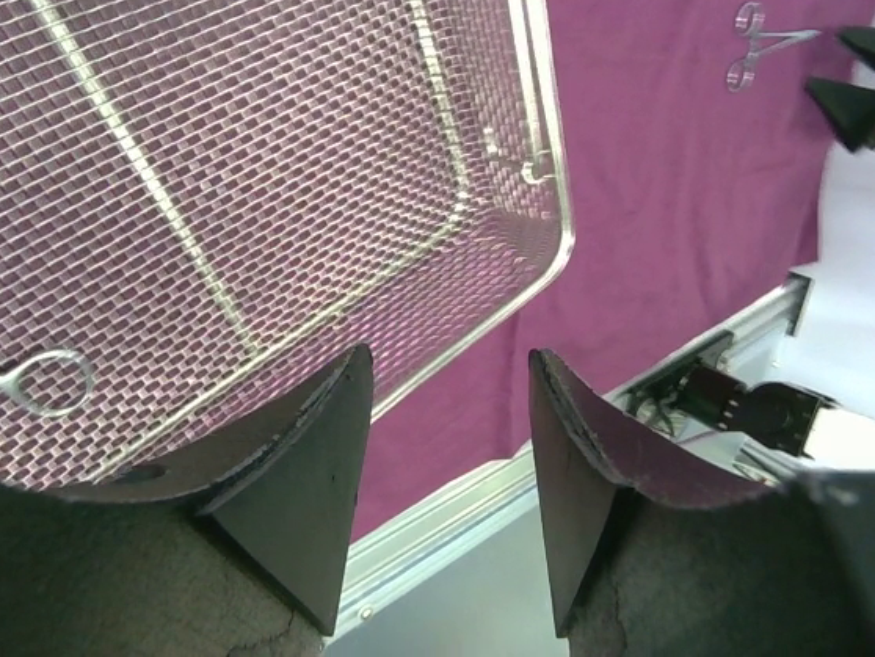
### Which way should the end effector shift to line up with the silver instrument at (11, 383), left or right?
left

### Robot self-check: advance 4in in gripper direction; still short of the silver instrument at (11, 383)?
no

